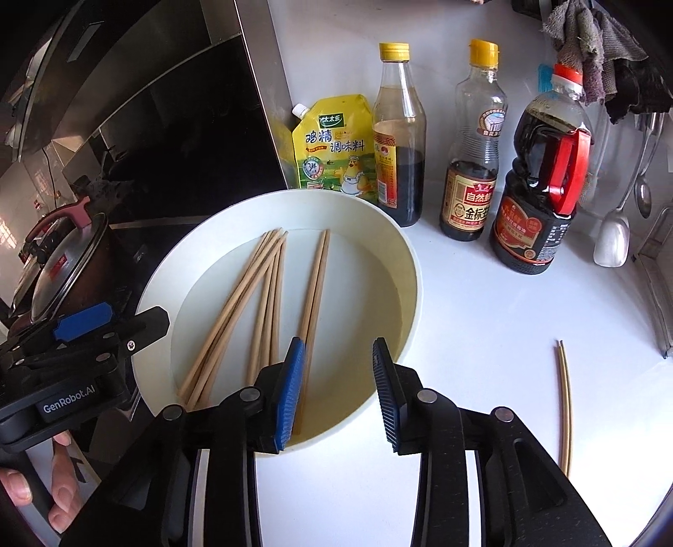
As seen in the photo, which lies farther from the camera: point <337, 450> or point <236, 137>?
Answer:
point <236, 137>
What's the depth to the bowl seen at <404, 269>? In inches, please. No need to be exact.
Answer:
9 inches
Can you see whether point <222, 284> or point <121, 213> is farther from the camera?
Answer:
point <121, 213>
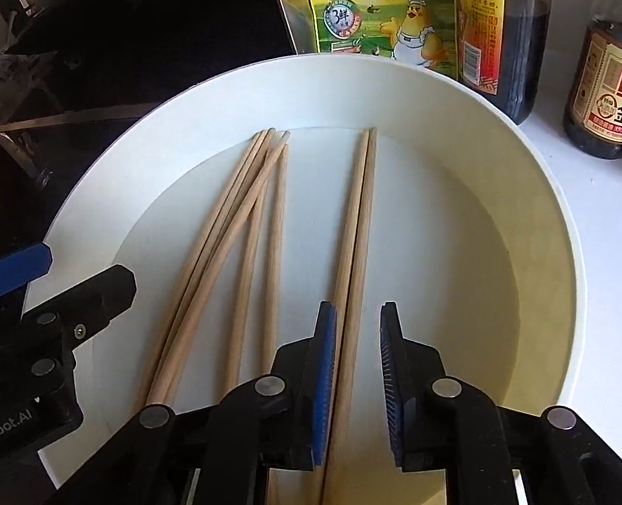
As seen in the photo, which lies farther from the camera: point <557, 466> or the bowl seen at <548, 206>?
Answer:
the bowl seen at <548, 206>
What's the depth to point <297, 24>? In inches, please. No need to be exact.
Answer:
10 inches
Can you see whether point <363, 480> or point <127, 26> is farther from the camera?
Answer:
point <127, 26>
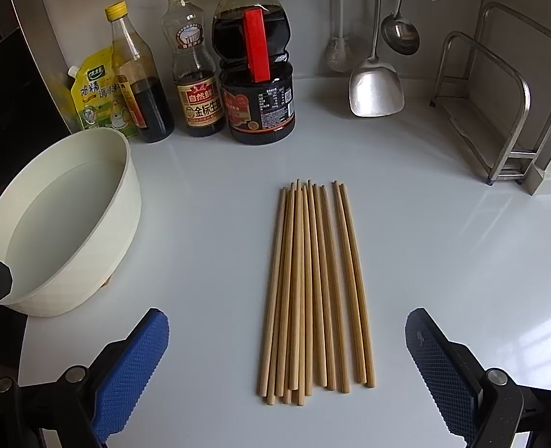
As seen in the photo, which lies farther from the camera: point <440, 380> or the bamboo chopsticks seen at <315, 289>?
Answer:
the bamboo chopsticks seen at <315, 289>
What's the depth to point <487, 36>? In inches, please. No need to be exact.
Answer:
14 inches
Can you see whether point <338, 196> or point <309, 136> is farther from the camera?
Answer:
point <309, 136>
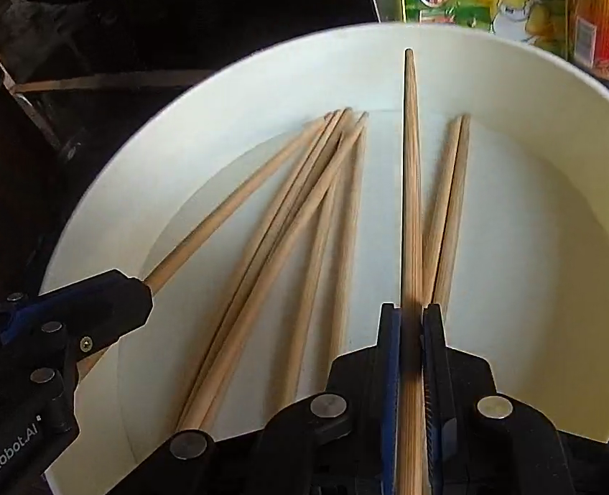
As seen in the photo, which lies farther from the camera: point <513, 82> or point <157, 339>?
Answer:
point <157, 339>
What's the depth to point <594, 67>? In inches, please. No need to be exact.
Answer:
8 inches
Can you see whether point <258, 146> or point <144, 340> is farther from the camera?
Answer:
point <258, 146>
